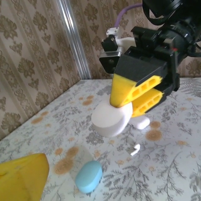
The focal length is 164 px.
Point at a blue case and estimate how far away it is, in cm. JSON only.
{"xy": [89, 176], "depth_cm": 29.9}
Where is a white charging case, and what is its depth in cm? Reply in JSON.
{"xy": [110, 121], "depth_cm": 17.9}
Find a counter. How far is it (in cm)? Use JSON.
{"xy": [189, 138], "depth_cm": 37.0}
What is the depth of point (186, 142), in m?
0.362
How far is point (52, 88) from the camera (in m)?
0.697
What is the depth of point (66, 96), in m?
0.693
